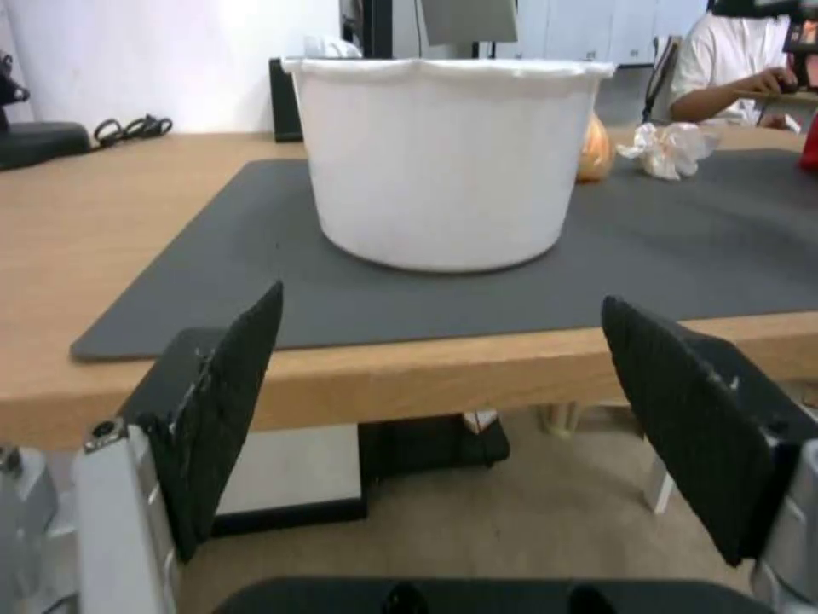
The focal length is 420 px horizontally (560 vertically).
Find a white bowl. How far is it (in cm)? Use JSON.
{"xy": [444, 160], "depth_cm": 23.6}
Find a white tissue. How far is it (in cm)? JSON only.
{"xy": [669, 152], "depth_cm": 46.5}
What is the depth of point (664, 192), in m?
0.426
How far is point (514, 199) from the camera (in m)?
0.254
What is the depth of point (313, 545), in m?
1.080
